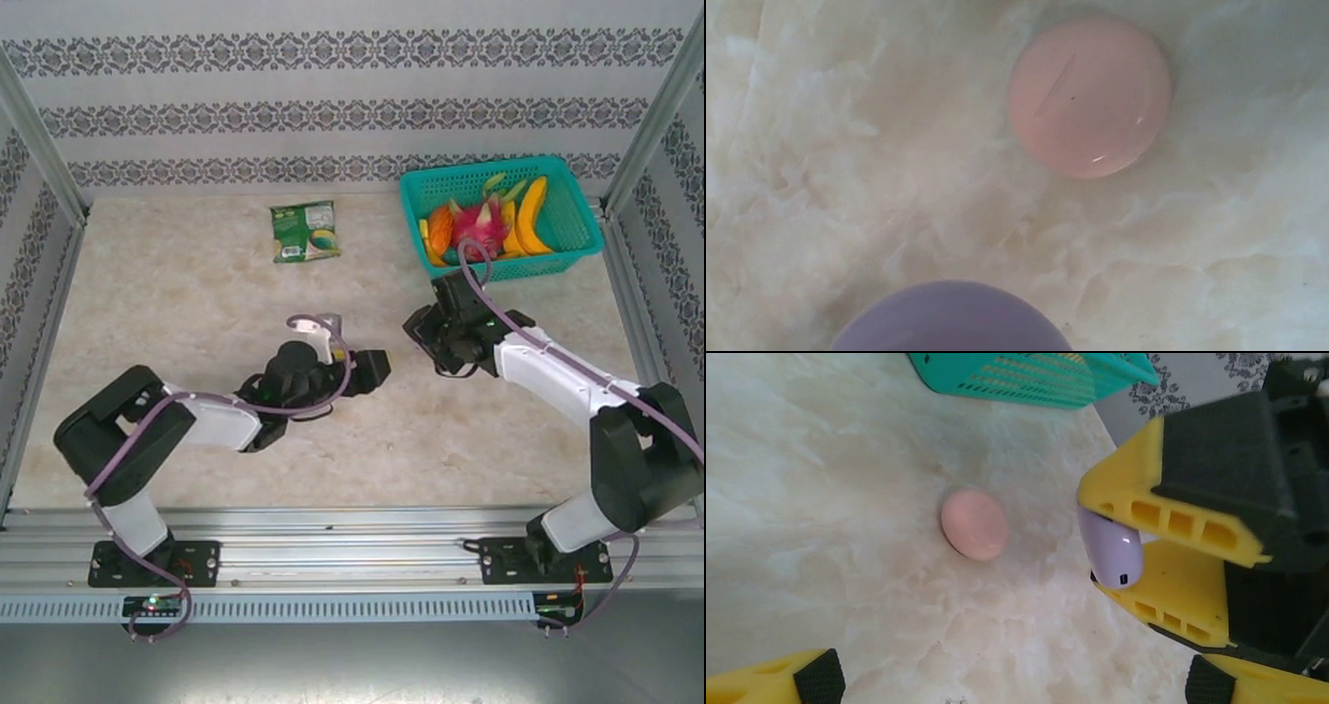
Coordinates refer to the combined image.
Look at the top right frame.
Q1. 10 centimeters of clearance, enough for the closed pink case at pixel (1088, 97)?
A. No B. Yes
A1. B

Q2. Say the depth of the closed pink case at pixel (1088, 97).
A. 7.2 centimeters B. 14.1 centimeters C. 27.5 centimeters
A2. B

